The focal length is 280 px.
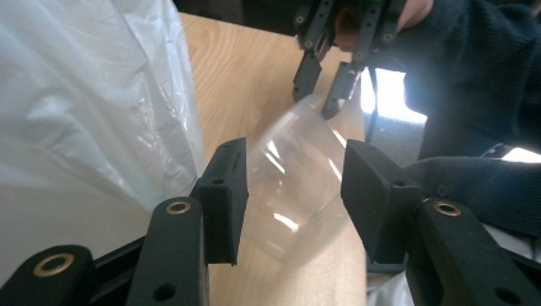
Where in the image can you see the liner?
[83,115]

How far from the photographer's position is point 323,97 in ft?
1.170

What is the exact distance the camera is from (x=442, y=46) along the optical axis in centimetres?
28.0

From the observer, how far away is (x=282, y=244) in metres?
0.226

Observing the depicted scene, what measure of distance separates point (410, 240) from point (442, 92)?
300mm

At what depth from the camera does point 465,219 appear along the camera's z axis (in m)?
0.063

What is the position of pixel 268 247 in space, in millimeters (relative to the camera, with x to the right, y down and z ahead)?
(-2, 76, 223)

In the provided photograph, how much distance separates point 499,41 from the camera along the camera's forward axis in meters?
0.270

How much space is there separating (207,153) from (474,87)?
295 millimetres

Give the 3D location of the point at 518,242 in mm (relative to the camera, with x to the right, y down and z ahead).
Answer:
(222, 80, 246)

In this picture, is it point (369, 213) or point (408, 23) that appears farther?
point (408, 23)

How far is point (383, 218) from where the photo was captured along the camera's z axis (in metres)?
0.074

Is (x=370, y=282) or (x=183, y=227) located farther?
(x=370, y=282)

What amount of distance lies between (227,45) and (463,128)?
0.337 m

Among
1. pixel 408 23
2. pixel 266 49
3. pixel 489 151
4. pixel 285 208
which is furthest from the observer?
pixel 266 49

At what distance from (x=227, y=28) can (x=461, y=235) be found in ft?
1.521

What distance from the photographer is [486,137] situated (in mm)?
326

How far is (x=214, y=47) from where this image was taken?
1.346 feet
